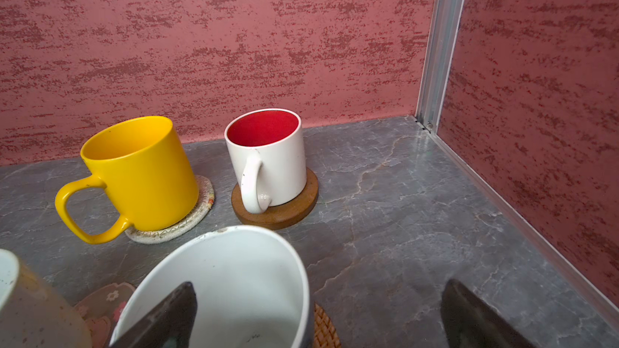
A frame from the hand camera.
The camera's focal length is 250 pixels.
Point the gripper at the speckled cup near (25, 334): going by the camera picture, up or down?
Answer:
down
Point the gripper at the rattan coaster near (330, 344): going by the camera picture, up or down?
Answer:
down
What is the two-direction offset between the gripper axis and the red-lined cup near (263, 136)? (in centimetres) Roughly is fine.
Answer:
left: 6 centimeters / down: 4 centimeters
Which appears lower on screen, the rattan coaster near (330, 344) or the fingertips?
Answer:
the rattan coaster near (330, 344)
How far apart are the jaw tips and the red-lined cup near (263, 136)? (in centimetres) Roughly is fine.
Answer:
24 centimeters
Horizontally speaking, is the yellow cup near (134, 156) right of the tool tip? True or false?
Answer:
false
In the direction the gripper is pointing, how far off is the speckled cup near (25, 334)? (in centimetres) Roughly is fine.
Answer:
2 centimeters
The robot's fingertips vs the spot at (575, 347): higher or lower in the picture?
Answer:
higher
